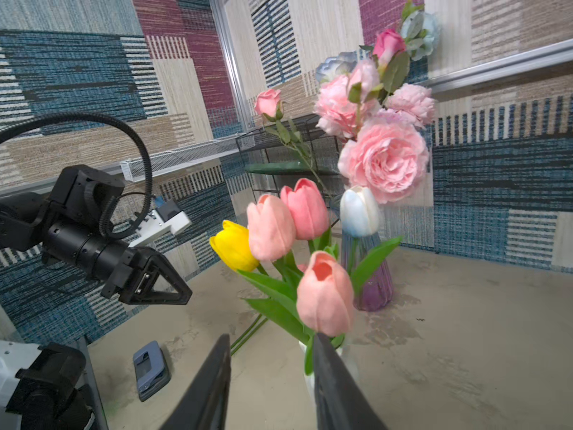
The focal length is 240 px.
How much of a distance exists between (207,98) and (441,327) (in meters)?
0.916

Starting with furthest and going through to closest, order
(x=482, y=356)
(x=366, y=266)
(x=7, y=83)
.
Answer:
(x=7, y=83) > (x=482, y=356) > (x=366, y=266)

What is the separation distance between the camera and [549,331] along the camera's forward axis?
1.362 ft

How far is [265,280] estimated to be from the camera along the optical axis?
0.650 ft

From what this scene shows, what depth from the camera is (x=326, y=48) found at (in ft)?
2.187

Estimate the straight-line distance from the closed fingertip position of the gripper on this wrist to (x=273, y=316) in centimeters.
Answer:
11.3

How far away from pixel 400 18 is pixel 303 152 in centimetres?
36.0

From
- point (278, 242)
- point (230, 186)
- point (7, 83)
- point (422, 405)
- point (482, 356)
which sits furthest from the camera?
point (230, 186)

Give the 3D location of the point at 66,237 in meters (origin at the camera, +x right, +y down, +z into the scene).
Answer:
(-0.304, 0.029, 0.315)

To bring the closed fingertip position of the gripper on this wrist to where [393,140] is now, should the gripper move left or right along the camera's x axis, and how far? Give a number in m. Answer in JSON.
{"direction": "right", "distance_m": 0.097}

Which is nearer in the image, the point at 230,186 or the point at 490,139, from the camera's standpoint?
the point at 490,139

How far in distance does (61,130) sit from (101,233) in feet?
1.531

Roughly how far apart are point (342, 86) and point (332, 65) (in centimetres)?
25.3

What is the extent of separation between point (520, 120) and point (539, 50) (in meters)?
0.118

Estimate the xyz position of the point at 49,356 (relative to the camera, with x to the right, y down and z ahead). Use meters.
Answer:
(-0.387, 0.215, 0.371)

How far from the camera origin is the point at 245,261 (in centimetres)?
19.2

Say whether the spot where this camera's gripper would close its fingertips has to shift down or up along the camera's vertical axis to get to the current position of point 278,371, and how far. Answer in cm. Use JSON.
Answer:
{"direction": "down", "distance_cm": 21.5}

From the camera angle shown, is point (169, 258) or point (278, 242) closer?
point (278, 242)

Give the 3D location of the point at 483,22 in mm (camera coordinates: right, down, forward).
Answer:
(364, -334, 469)

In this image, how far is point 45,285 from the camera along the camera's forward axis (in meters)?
0.587

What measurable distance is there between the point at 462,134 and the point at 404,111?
25.9cm

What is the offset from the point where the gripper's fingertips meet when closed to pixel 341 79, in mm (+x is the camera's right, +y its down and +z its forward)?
(71, -207, 207)

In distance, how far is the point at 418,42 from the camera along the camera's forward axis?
47.6 centimetres

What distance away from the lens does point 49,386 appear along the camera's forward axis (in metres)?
0.344

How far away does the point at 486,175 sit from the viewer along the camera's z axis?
56.1cm

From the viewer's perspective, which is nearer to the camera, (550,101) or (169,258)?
(550,101)

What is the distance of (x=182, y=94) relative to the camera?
2.626ft
